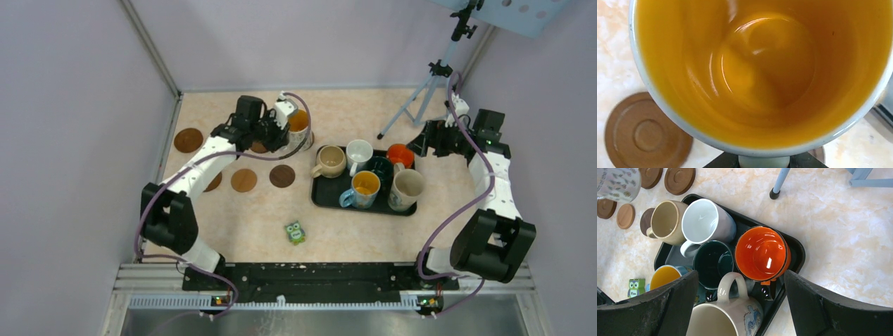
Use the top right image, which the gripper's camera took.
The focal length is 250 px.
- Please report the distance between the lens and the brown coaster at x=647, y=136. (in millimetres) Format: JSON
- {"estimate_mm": 316}
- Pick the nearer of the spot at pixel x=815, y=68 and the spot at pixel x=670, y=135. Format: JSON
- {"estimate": "spot at pixel x=815, y=68"}
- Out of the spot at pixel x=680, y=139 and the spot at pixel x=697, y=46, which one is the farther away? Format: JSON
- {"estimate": "spot at pixel x=680, y=139"}
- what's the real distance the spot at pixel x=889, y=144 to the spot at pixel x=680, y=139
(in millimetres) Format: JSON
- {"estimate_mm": 253}
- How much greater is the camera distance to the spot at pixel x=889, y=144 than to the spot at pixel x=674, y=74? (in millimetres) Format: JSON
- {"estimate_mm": 185}
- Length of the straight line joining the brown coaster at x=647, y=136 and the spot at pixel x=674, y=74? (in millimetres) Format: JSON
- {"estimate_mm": 247}
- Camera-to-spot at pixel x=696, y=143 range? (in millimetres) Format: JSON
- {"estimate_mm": 315}
